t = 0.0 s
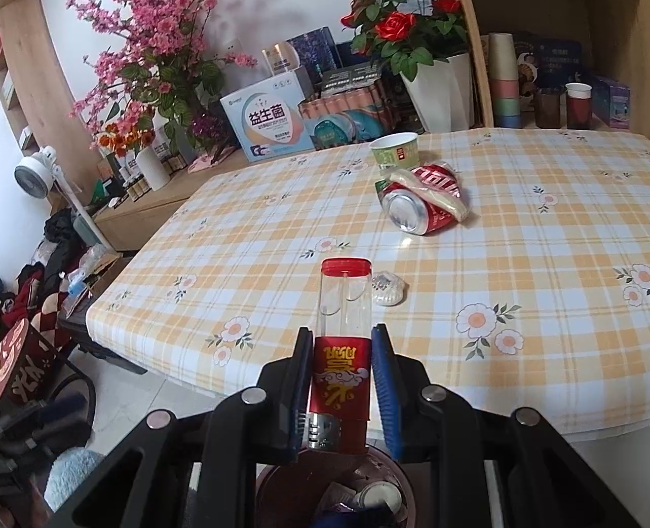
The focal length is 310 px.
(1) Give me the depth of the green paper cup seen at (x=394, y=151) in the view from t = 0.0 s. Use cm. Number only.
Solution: 46.7
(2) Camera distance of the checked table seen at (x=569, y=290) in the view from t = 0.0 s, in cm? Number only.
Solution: 23.9
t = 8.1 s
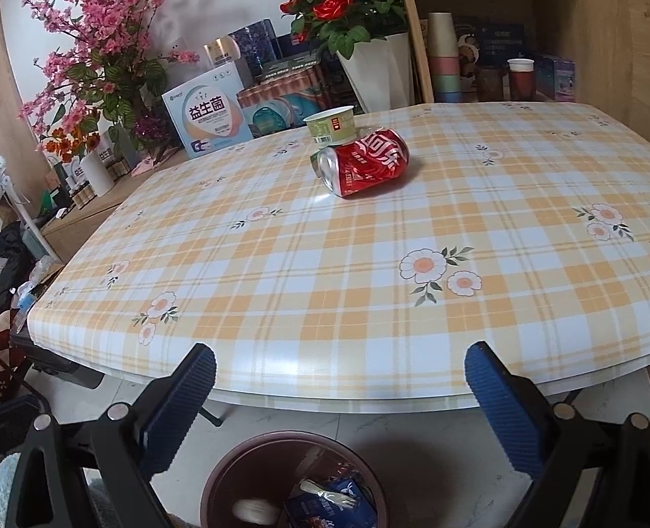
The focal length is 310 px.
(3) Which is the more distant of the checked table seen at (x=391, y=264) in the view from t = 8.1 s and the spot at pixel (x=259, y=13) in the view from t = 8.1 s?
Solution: spot at pixel (x=259, y=13) in the view from t = 8.1 s
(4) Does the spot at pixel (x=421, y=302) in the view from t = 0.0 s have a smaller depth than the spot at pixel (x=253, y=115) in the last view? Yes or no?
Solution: yes
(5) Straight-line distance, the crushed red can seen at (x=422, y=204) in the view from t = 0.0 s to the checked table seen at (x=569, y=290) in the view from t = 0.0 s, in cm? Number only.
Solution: 19.1
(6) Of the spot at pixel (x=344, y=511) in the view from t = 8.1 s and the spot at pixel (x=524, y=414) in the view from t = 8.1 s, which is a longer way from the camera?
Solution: spot at pixel (x=344, y=511) in the view from t = 8.1 s
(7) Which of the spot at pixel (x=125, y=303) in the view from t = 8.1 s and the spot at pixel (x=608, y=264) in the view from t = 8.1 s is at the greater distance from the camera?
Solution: spot at pixel (x=125, y=303) in the view from t = 8.1 s
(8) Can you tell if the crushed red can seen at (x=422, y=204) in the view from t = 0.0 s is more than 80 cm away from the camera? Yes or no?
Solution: no
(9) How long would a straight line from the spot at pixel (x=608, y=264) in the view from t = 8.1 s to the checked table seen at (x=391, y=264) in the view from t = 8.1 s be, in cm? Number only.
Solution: 19.6
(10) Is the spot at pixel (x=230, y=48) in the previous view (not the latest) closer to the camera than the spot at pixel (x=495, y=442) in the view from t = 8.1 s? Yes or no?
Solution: no
